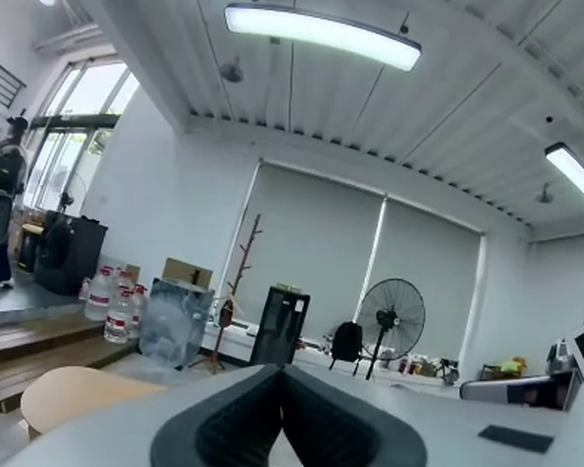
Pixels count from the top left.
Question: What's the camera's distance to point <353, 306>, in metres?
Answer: 2.76 m

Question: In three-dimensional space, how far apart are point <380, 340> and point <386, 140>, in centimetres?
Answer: 221 cm

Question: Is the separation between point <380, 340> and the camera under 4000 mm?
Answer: yes

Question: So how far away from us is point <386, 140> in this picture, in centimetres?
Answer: 247 cm

